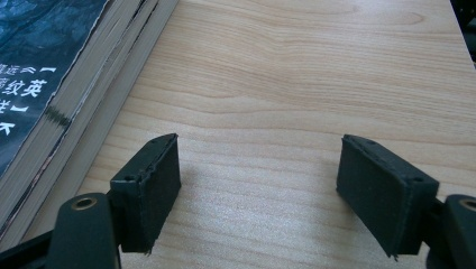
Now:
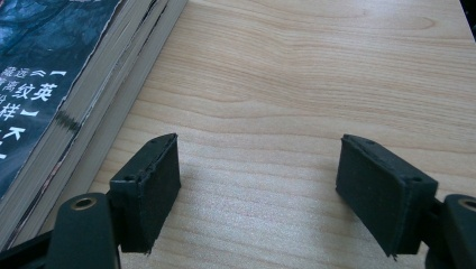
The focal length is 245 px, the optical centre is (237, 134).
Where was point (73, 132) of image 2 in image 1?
[63, 128]
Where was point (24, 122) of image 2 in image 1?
[13, 118]
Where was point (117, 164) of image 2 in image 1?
[109, 159]
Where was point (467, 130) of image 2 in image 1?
[454, 122]
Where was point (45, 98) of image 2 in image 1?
[35, 93]
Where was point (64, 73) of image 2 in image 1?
[54, 69]
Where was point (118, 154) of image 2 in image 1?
[110, 149]
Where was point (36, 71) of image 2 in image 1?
[26, 67]
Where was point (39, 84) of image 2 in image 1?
[29, 81]
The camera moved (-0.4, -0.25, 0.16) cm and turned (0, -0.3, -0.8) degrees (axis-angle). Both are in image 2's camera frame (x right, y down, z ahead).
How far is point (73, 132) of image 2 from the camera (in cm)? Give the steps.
Same point in image 1: (63, 128)
Lens distortion: small
Corrected for the turn = (63, 128) rotated by (0, 0.3, 0.8) degrees = (65, 126)
Parallax in x = 65 - 73 = -8 px, too small to triangulate
Estimated depth ≈ 8.7 cm
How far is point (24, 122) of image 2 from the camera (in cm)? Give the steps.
Same point in image 1: (13, 118)
Lens distortion: small
Corrected for the turn = (13, 118) rotated by (0, 0.3, 0.8) degrees = (16, 115)
Parallax in x = 16 - 24 = -8 px, too small to triangulate
Estimated depth ≈ 7.9 cm
